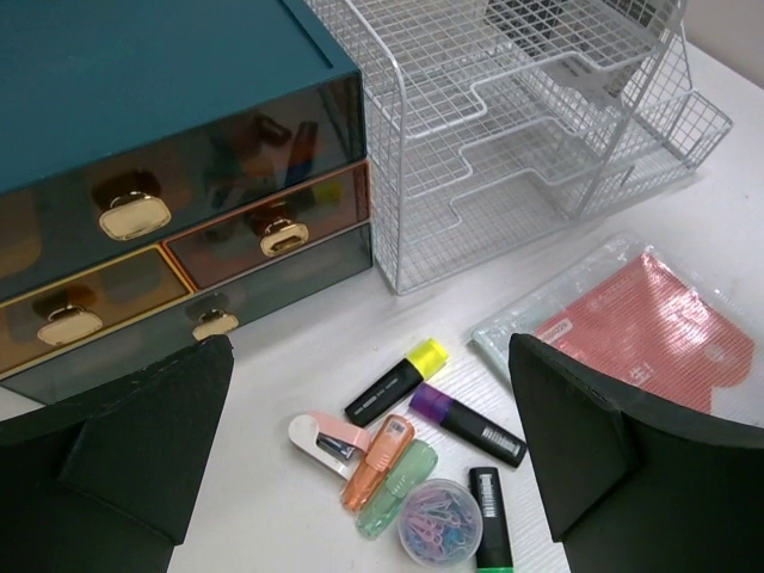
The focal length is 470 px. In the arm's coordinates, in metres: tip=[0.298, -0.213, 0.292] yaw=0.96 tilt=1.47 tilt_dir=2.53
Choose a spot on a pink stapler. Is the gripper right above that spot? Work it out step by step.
Pink stapler: at (330, 432)
Going straight down, the gripper lands at: (386, 495)
Offset right in the image ~ -0.046 m
Offset up in the image ~ 0.047 m
Image right, in the arm's axes = (cos(yaw), sin(yaw)) = (cos(0.96), sin(0.96)) = (0.574, 0.819)
Image up, in the arm's axes = (-sin(yaw), cos(yaw)) = (-0.819, 0.574)
Move = offset right * image right + offset up * image up = -0.046 * (0.574, 0.819) + 0.047 * (-0.819, 0.574) = (-0.065, -0.011) m
Target = tip + move = (0.298, -0.213) + (-0.065, -0.011) = (0.233, -0.224) m
Distance to move = sqrt((-0.065)**2 + (-0.011)**2) = 0.066 m
Lined up (within 0.02 m)? 0.066 >= 0.02, so no
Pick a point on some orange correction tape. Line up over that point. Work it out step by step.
Orange correction tape: at (380, 460)
Going straight down, the gripper lands at: (386, 495)
Offset right in the image ~ -0.005 m
Offset up in the image ~ 0.027 m
Image right, in the arm's axes = (cos(yaw), sin(yaw)) = (cos(0.96), sin(0.96)) = (0.574, 0.819)
Image up, in the arm's axes = (-sin(yaw), cos(yaw)) = (-0.819, 0.574)
Move = offset right * image right + offset up * image up = -0.005 * (0.574, 0.819) + 0.027 * (-0.819, 0.574) = (-0.025, 0.011) m
Target = tip + move = (0.298, -0.213) + (-0.025, 0.011) = (0.273, -0.202) m
Distance to move = sqrt((-0.025)**2 + 0.011**2) = 0.027 m
Already lined up (within 0.02 m)? 0.027 >= 0.02, so no
